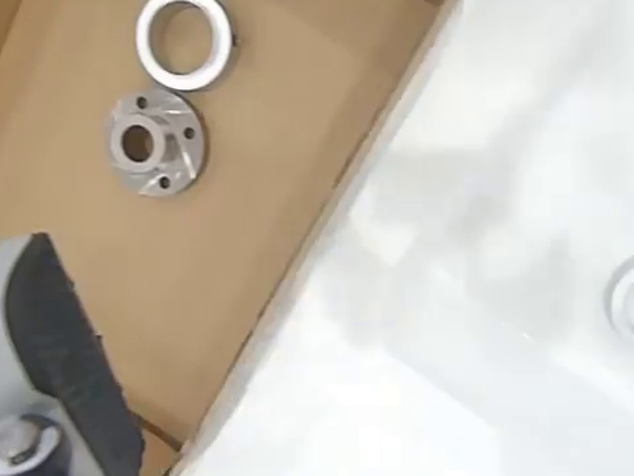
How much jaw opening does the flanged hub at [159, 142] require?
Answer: My estimate is 48mm.
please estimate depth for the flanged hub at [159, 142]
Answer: Somewhere near 310mm.
